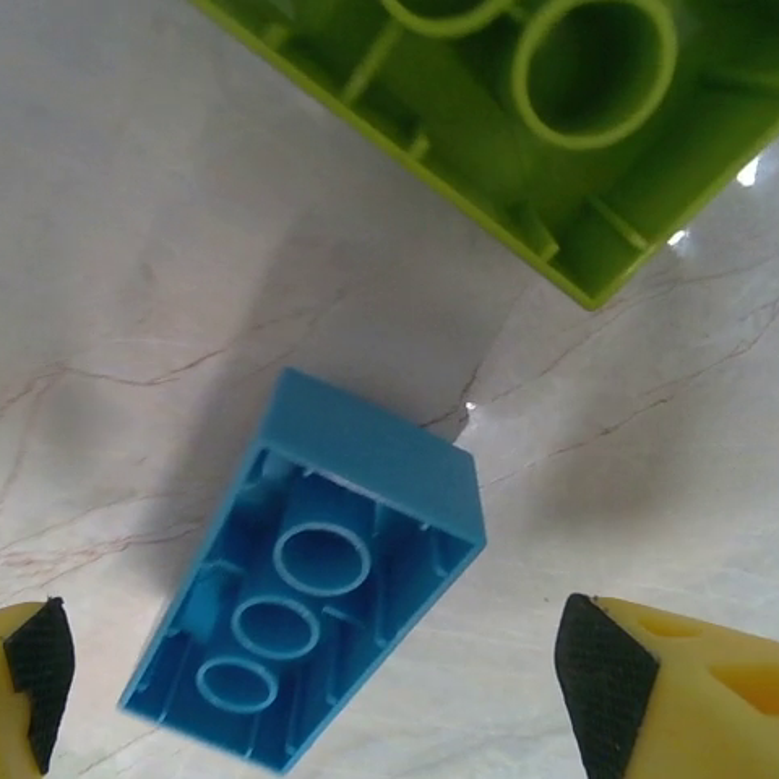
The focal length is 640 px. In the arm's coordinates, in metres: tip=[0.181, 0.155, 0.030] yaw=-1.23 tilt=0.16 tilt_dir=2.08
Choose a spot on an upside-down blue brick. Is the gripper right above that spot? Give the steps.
Upside-down blue brick: pixel (310, 593)
Spot straight below the gripper: (313, 628)
Gap right in the picture ≈ -0.001 m
Gap up in the picture ≈ 0.006 m
Picture right, in the arm's axes = (cos(yaw), sin(yaw)) = (cos(-1.23), sin(-1.23)) = (0.334, -0.942)
Picture up, in the arm's axes = (-sin(yaw), cos(yaw)) = (0.942, 0.334)
Move = gap right × picture right + gap up × picture up = -0.001 × (0.334, -0.942) + 0.006 × (0.942, 0.334) = (0.005, 0.003) m
Goal = tip + move = (0.181, 0.155) + (0.005, 0.003) = (0.186, 0.158) m
Length of the move = √(0.005² + 0.003²) = 0.006 m
Lined up (within 0.02 m)? 0.006 < 0.02, so yes
